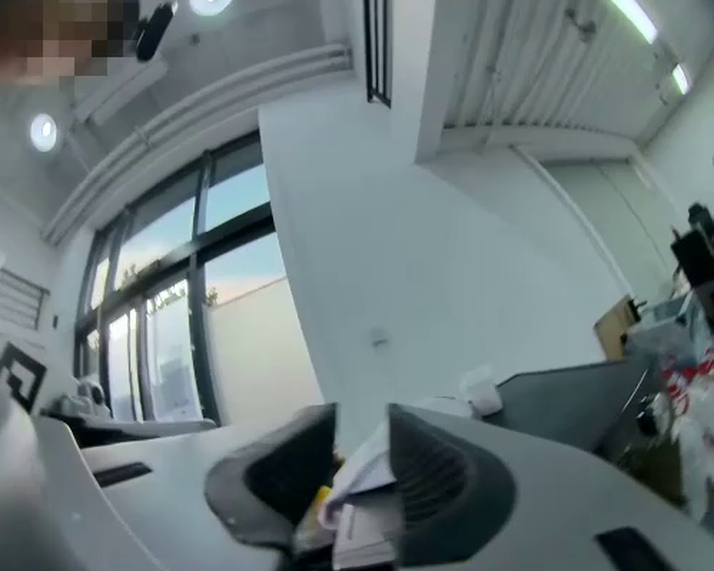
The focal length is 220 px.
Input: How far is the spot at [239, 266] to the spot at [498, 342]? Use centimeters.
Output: Approximately 201.6 centimeters.
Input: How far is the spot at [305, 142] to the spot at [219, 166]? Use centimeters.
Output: Approximately 153.1 centimeters.
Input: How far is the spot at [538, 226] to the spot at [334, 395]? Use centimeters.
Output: Approximately 183.5 centimeters.
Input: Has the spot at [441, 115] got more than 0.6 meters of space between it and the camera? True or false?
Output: True
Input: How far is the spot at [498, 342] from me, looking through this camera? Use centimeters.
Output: I'd say 104.5 centimeters.
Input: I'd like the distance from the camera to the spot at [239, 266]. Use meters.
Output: 1.778 meters or so.
